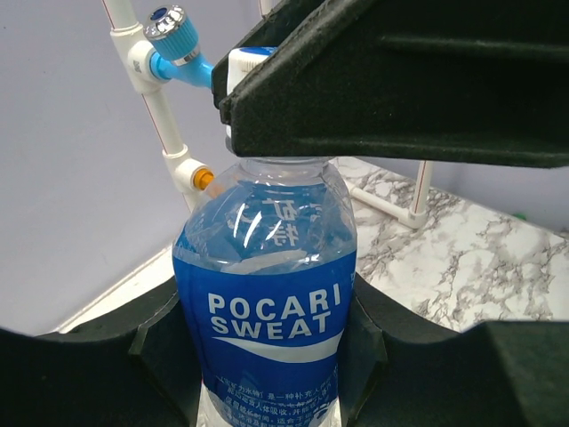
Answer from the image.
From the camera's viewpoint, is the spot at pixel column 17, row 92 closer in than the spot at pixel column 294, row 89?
no
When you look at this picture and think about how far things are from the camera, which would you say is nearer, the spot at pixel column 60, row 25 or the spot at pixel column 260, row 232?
the spot at pixel column 260, row 232
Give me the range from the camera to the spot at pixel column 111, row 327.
about 7.3 centimeters
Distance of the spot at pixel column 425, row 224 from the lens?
about 76.2 centimeters
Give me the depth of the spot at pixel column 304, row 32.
about 6.8 centimeters
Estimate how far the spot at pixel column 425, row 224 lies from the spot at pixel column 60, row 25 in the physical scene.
about 73.6 centimeters
